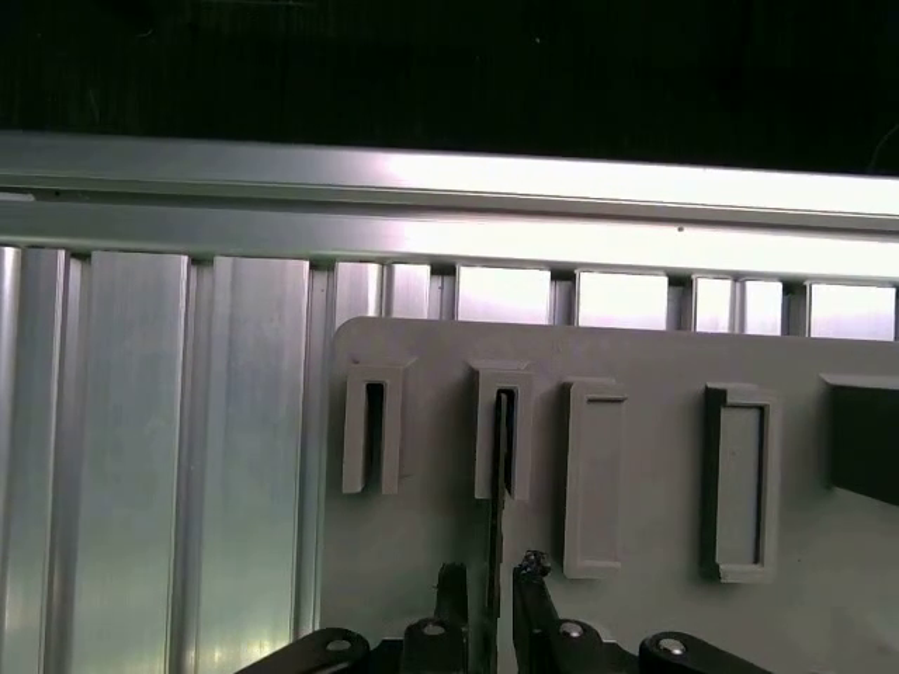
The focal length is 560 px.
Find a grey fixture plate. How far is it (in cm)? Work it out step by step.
Position in the image: (819, 611)
Opposite edges: (609, 633), (623, 330)
Size in the image = √((623 − 609)² + (633 − 330)²) = 303 px
True size ≈ 9.7 cm
Distance from the camera = focal length × true size / size in the image = 560 × 9.7 / 303 = 17.9 cm
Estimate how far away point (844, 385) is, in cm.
17.4
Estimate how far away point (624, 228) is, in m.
0.185
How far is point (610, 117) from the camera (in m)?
0.988
